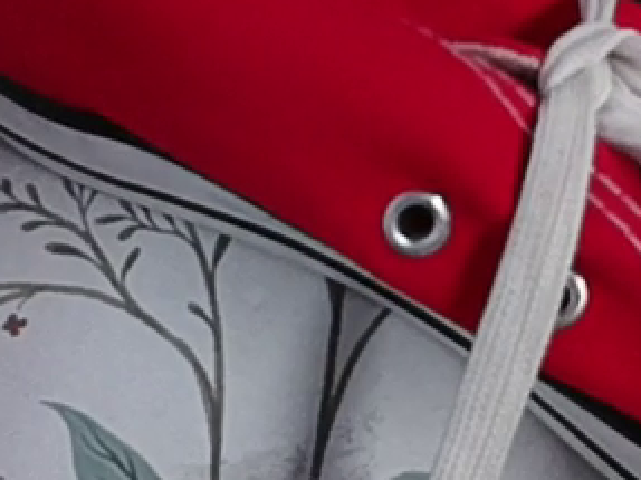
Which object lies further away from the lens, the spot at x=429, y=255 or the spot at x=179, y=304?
the spot at x=179, y=304
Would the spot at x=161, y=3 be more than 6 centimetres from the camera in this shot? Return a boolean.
true
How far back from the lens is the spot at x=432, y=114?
approx. 8.6 centimetres
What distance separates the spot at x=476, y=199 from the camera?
approx. 8.7 centimetres
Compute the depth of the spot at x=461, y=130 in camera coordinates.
approx. 8.6 centimetres
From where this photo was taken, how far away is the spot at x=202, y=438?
approx. 11.8 centimetres
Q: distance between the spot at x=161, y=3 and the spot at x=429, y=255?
approx. 4.5 centimetres
